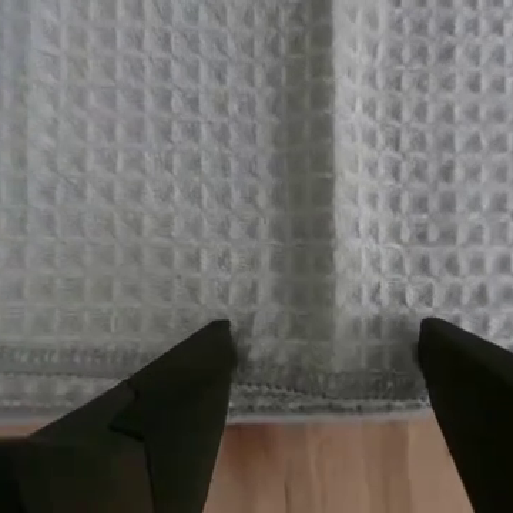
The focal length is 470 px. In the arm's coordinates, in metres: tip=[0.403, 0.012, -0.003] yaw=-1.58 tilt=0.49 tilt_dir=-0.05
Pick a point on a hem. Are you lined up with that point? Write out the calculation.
Hem: at (295, 384)
Spot straight below the gripper: (334, 338)
Error right in the image ≈ -0.009 m
Error up in the image ≈ -0.011 m
Image right, in the arm's axes = (cos(yaw), sin(yaw)) = (cos(-1.58), sin(-1.58)) = (-0.009, -1.000)
Image up, in the arm's axes = (-sin(yaw), cos(yaw)) = (1.000, -0.009)
Move = error right × image right + error up × image up = -0.009 × (-0.009, -1.000) + (-0.011) × (1.000, -0.009) = (-0.011, 0.009) m
Goal = tip + move = (0.403, 0.012) + (-0.011, 0.009) = (0.392, 0.021) m
Length of the move = √((-0.011)² + 0.009²) = 0.014 m
Lined up (within 0.02 m)? 0.014 < 0.02, so yes
